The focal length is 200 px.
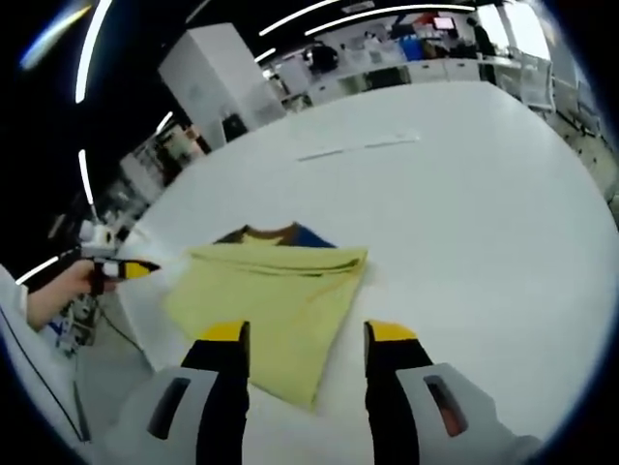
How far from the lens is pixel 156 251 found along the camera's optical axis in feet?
1.968

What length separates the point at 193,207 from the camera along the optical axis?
67.2 centimetres

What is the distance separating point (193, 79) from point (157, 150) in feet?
15.260

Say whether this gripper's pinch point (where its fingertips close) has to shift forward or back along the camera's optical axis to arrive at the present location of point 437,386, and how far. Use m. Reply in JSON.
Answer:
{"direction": "back", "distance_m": 0.075}

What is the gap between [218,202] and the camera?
1.879 feet

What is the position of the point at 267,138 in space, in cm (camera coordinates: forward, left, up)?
(85.1, 17.6, 43.2)

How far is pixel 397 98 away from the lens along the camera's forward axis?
0.568 meters

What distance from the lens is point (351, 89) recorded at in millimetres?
2099

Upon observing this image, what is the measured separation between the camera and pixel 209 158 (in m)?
1.293

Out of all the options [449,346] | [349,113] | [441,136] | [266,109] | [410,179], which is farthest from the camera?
[266,109]

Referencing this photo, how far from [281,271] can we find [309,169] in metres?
0.270

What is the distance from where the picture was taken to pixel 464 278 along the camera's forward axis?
157 millimetres

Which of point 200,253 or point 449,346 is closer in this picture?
point 449,346

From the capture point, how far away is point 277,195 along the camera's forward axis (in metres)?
0.428

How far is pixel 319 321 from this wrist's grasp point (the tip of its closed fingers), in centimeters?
6.8

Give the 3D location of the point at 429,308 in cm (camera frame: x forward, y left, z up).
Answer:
(15.9, -11.6, -7.0)

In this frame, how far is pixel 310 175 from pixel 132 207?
6685mm

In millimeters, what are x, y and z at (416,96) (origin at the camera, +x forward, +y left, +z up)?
(527, -387, 481)

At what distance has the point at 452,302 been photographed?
150mm

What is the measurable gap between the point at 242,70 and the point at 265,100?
815mm

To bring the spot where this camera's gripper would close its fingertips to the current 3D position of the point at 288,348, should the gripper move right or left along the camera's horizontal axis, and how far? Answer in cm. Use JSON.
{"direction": "left", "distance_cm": 2.9}

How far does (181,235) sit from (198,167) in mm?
972

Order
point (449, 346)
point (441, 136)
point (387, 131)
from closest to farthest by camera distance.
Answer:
point (449, 346), point (441, 136), point (387, 131)

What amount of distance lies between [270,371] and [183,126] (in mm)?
3999

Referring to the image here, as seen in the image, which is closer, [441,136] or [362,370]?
[362,370]

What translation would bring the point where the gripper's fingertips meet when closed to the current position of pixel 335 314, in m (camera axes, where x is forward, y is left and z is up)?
(0.058, -0.016, -0.022)

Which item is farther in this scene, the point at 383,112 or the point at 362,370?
the point at 383,112
